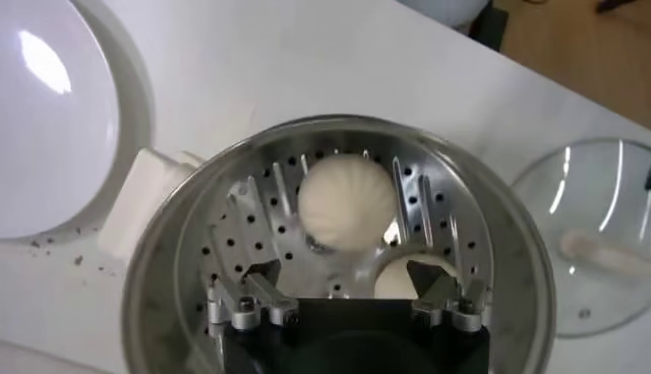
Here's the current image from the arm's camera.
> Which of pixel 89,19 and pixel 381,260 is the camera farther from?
pixel 89,19
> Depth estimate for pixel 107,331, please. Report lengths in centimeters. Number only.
46.7
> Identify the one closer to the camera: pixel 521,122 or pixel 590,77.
pixel 521,122
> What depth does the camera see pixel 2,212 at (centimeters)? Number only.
40.9
